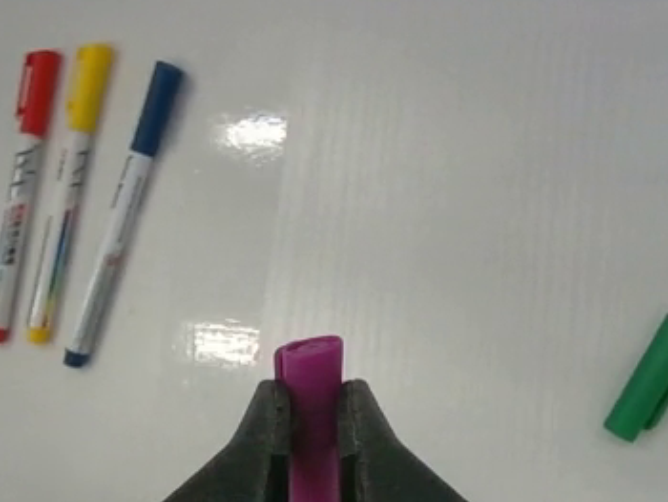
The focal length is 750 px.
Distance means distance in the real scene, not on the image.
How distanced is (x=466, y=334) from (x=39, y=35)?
0.26 metres

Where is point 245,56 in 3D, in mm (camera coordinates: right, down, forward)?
(-38, -81, 324)

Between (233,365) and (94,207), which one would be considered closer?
(233,365)

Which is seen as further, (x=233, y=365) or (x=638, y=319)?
(x=233, y=365)

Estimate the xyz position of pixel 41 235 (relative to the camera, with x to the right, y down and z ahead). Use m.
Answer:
(-0.140, -0.007, 0.356)

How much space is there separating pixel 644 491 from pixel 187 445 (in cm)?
17.5

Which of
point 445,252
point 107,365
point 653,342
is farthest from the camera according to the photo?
point 107,365

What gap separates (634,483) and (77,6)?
0.32 meters

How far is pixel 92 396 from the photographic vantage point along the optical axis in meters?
0.33

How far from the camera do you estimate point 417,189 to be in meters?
0.28

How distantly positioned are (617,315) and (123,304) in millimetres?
205

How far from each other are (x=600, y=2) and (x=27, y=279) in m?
0.27

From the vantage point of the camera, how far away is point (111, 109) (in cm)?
34.9

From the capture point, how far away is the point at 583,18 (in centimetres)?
26.9

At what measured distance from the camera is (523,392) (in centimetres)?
25.7

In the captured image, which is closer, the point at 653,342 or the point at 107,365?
the point at 653,342

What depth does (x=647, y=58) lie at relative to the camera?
0.26 meters

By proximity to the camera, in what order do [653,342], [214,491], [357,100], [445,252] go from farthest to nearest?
1. [357,100]
2. [445,252]
3. [653,342]
4. [214,491]

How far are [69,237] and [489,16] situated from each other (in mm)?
205

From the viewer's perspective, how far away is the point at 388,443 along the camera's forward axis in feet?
0.35

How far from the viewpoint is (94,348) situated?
0.33 m

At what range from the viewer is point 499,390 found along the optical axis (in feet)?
0.85

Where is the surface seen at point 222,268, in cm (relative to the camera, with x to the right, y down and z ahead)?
(-4.7, 0.8, 31.3)
